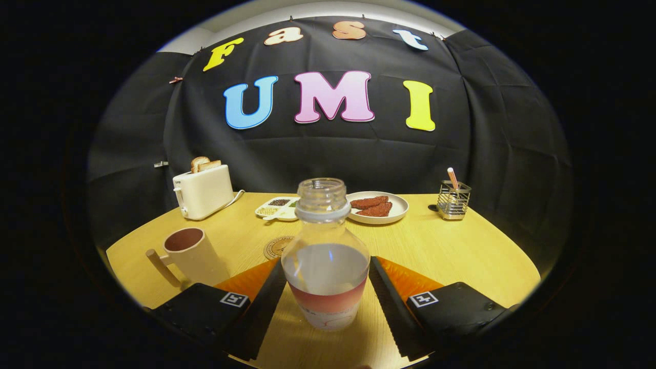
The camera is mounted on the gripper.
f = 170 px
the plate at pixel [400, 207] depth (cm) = 43.9
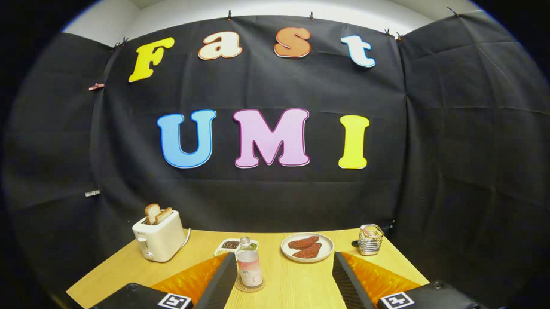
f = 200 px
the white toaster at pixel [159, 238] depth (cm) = 52.1
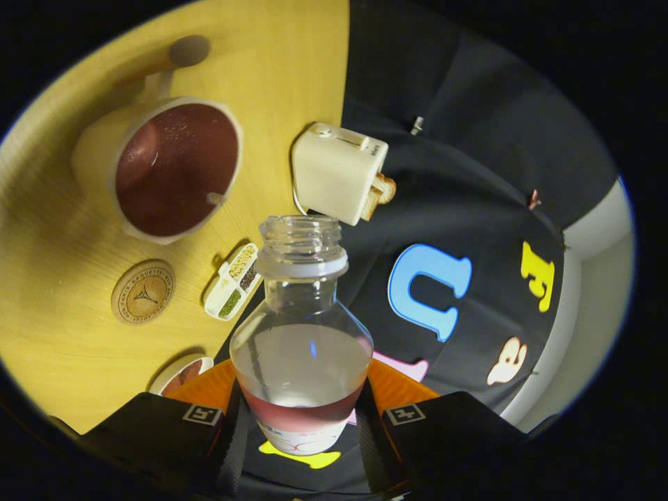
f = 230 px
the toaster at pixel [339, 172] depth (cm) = 37.1
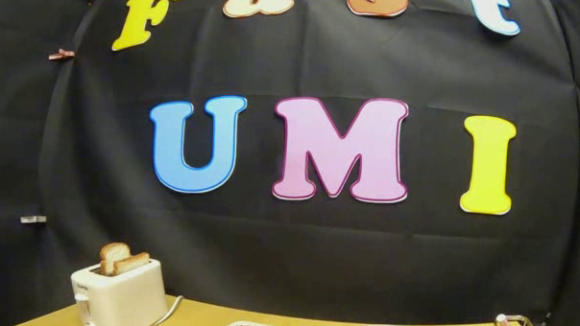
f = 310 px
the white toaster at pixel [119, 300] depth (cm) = 49.4
